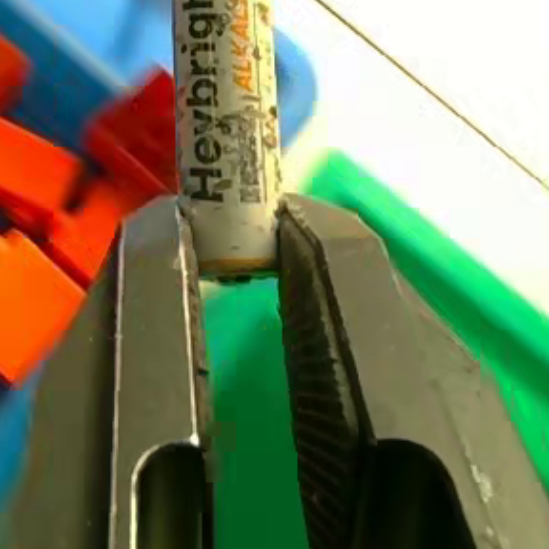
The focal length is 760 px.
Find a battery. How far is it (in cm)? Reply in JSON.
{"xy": [227, 138], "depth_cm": 9.8}
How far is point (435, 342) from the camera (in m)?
0.067
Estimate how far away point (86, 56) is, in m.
0.243
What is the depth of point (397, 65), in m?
0.283
